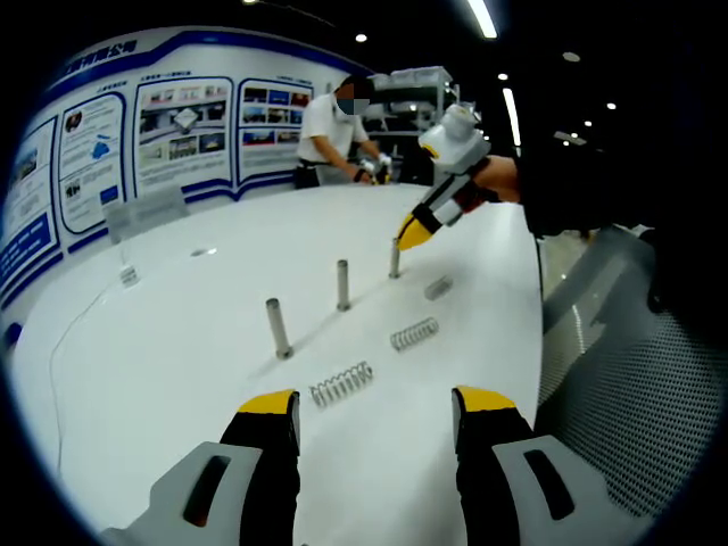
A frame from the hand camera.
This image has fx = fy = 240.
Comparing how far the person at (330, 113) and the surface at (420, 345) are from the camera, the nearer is the surface at (420, 345).
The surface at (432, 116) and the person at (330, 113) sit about 232 cm from each other.
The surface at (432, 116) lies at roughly 279 cm from the camera.
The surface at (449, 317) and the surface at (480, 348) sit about 6 cm from each other.
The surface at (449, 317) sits 27 cm from the camera.
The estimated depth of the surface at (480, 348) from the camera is 22 cm.
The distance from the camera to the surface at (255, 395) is 16 cm.
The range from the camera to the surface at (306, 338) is 23 cm.
